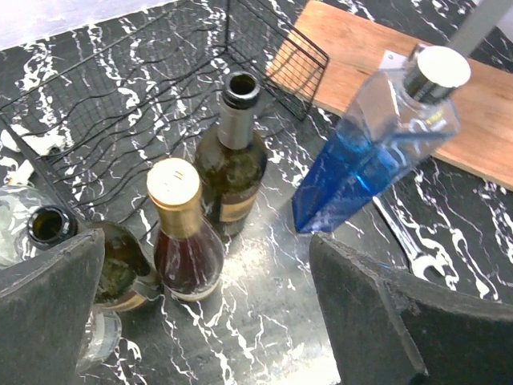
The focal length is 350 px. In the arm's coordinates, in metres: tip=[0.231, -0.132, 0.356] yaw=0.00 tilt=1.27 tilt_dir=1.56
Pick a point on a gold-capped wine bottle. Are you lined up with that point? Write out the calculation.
Gold-capped wine bottle: pixel (185, 233)
Where the gripper would land if lowered straight down: (202, 307)
Gap right in the image ≈ -0.012 m
Gap up in the image ≈ 0.023 m
Image right, in the arm's axes = (cos(yaw), sin(yaw)) = (cos(0.00), sin(0.00)) = (1.000, 0.000)
Image up, in the arm's axes = (-sin(yaw), cos(yaw)) = (0.000, 1.000)
Move = gap right × image right + gap up × image up = -0.012 × (1.000, 0.000) + 0.023 × (0.000, 1.000) = (-0.012, 0.023) m
New position = tip + move = (0.231, -0.132) + (-0.012, 0.023) = (0.219, -0.109) m
Length of the move = √((-0.012)² + 0.023²) = 0.026 m
Lined up (within 0.02 m)? 0.026 ≥ 0.02, so no
